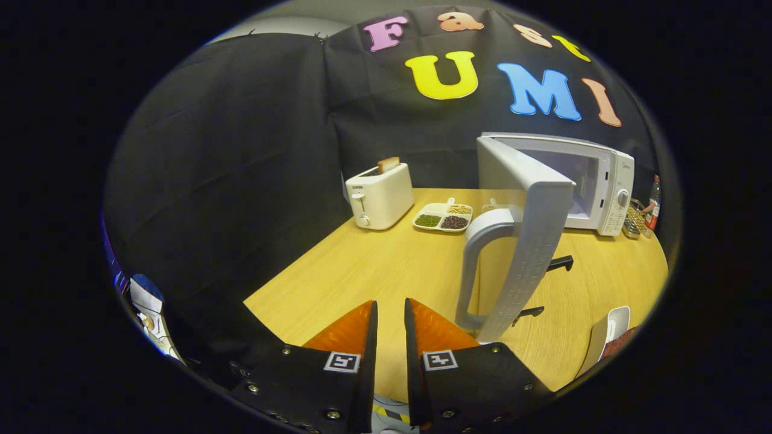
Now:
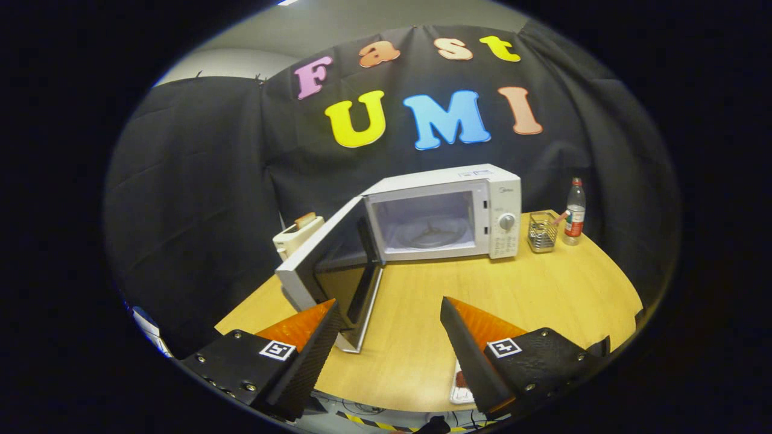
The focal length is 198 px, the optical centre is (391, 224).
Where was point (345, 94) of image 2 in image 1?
[428, 50]
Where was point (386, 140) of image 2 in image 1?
[477, 99]
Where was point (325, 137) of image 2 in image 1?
[406, 86]
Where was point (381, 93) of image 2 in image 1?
[471, 54]
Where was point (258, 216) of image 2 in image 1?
[317, 162]
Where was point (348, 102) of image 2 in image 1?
[434, 57]
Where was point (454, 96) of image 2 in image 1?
[545, 72]
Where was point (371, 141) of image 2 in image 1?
[461, 95]
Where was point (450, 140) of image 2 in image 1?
[545, 110]
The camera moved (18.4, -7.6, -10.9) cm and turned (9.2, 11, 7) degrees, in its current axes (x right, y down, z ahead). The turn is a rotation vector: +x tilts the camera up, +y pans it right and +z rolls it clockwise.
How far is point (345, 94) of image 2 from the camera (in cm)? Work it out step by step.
Same point in image 1: (428, 50)
Lens distortion: too large to triangulate
Depth ≈ 76.0 cm
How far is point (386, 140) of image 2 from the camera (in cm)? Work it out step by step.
Same point in image 1: (477, 99)
Lens distortion: too large to triangulate
Depth ≈ 82.4 cm
